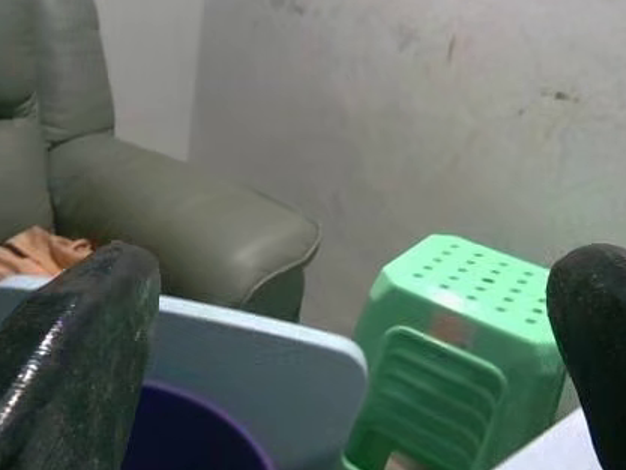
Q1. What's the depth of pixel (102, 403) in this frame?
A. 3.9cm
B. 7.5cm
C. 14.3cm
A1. B

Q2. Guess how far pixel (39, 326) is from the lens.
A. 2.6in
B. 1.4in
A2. A

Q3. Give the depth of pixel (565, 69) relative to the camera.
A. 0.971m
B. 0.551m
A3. A

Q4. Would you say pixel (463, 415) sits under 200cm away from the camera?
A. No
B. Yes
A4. B

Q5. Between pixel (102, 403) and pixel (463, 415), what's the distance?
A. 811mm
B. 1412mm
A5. A

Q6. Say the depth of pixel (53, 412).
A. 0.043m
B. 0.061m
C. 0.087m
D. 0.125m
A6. B

